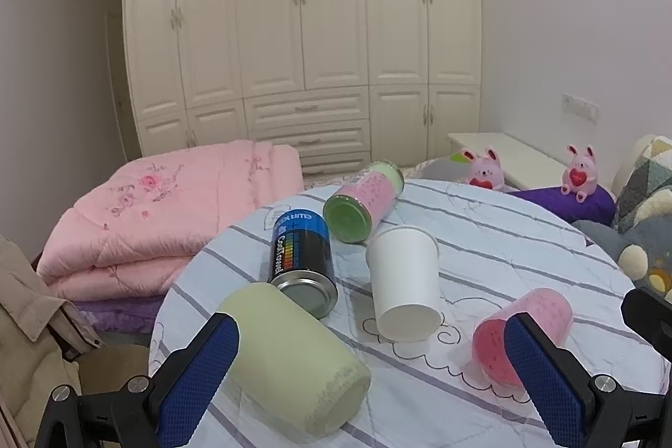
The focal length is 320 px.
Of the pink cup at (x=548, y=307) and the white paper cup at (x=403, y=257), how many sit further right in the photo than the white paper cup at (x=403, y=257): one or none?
one
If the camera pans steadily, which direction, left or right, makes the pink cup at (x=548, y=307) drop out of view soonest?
left
